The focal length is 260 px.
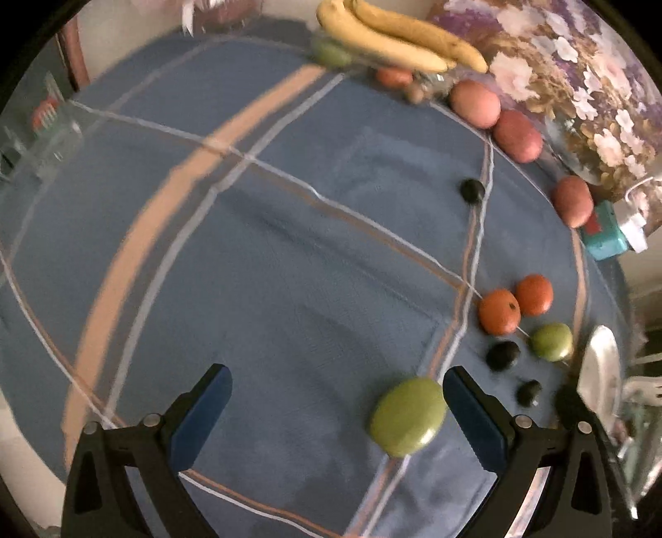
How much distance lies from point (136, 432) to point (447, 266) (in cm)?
20.6

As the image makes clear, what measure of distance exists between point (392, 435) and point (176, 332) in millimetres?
135

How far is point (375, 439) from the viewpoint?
12.9 cm

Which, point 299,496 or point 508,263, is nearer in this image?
point 299,496

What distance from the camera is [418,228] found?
0.183 m

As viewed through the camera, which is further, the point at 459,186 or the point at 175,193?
the point at 459,186

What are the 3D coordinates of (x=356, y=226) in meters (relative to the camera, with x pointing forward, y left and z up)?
(0.171, -0.015, 0.044)

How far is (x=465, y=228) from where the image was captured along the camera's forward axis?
0.640 ft

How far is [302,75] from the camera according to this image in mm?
206

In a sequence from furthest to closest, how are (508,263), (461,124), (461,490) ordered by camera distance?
(461,124) → (508,263) → (461,490)

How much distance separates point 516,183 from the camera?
0.777 ft

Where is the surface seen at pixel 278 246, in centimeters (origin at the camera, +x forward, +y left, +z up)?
(15.5, 3.5, 2.8)

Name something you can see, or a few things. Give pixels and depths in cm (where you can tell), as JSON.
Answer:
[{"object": "green mango", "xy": [408, 417], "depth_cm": 11.9}, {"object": "smaller green fruit", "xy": [552, 341]}]

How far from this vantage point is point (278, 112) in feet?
0.603

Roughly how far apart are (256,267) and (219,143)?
0.114 metres

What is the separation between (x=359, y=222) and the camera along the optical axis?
0.565 feet

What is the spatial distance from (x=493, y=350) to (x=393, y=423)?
10.7 cm

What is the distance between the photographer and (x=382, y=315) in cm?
16.0
